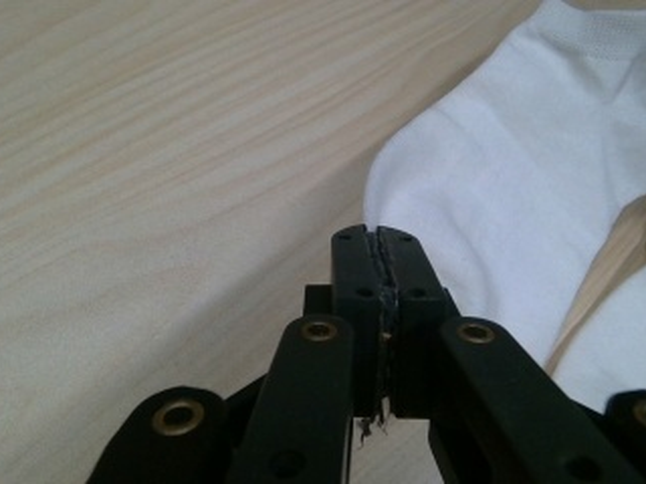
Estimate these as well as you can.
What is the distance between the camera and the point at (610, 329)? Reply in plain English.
Roughly 15.8 cm.
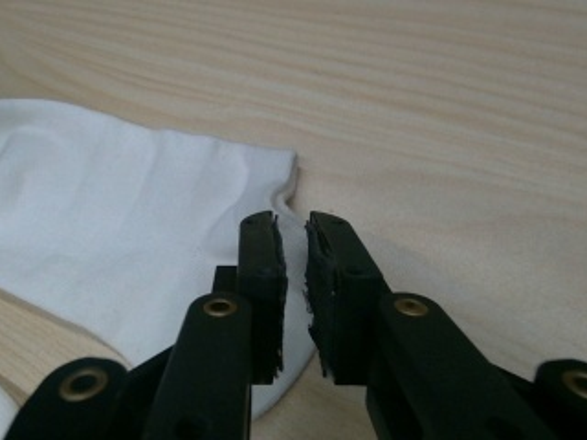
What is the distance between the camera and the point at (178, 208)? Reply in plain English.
Roughly 14.7 cm.
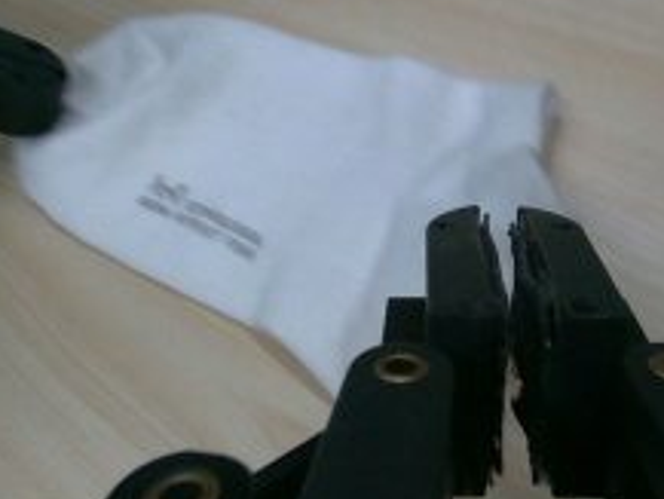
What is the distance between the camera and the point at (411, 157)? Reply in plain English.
Roughly 16.6 cm.
